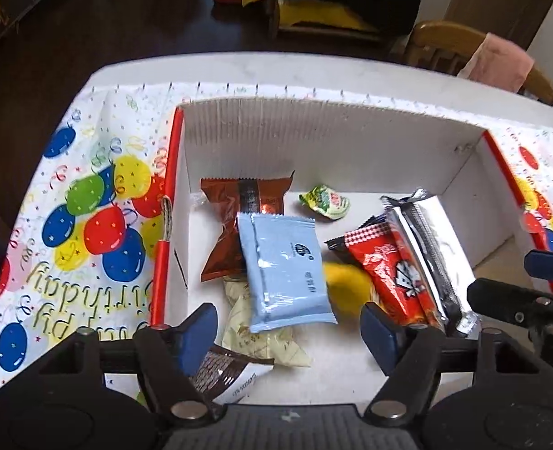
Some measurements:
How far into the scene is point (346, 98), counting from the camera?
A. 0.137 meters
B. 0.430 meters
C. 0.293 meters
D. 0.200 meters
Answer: B
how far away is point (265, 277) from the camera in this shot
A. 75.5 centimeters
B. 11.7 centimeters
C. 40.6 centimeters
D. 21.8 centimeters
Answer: D
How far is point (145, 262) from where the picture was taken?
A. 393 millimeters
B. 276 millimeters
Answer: B
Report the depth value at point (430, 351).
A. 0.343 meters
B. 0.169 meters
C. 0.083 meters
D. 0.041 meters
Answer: C
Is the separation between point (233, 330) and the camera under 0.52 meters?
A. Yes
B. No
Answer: A
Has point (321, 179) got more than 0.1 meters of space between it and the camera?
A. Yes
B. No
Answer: A
